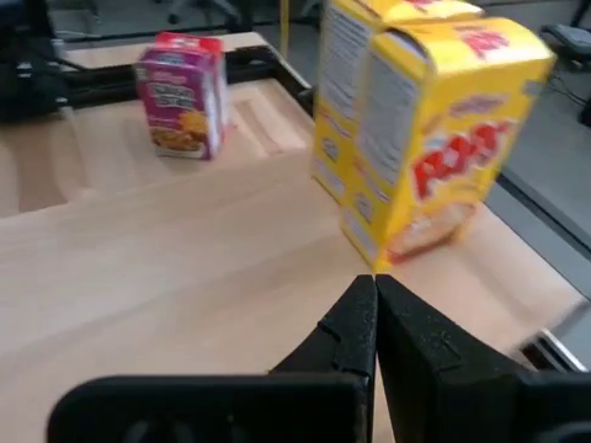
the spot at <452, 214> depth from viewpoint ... 0.22 meters
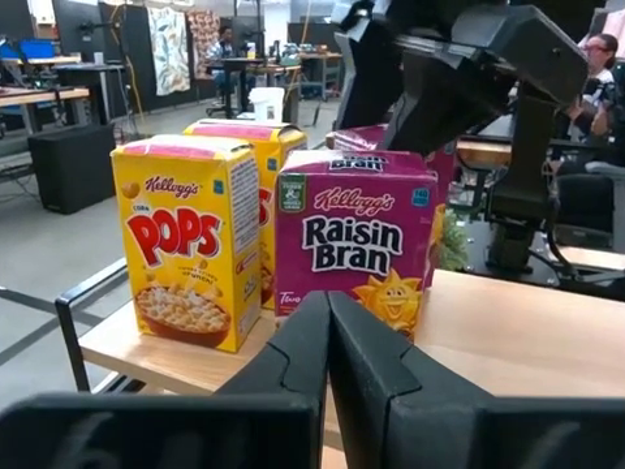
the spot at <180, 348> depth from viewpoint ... 0.26 meters
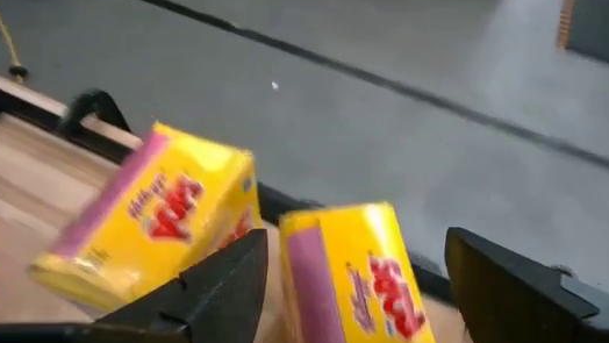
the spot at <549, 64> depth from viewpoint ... 1.96 meters
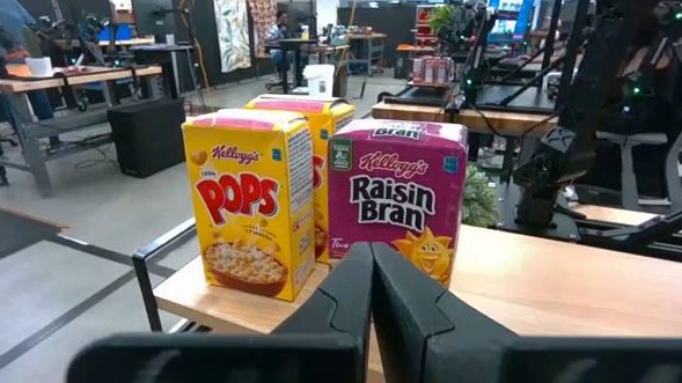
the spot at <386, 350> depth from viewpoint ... 0.08 meters
